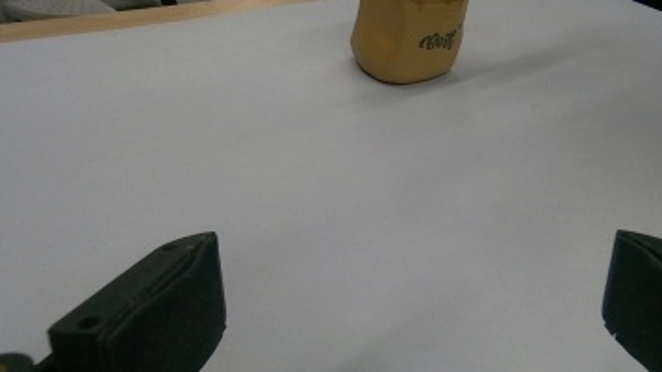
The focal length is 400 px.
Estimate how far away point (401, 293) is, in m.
0.175
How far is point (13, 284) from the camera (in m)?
0.160
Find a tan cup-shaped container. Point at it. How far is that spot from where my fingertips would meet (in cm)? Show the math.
Where the fingertips would meet: pixel (405, 248), depth: about 11.4 cm
Tan cup-shaped container: pixel (407, 36), depth: about 27.5 cm
Ahead = object depth - fingertip depth = 27.5 - 11.4 = 16.1 cm
Right of the fingertips: about 1.5 cm
Down from the fingertips: about -13.5 cm
Straight-line distance = sqrt(ahead^2 + right^2 + down^2) = sqrt(16.1^2 + 1.5^2 + (-13.5)^2) = 21.1 cm
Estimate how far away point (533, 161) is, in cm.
25.4
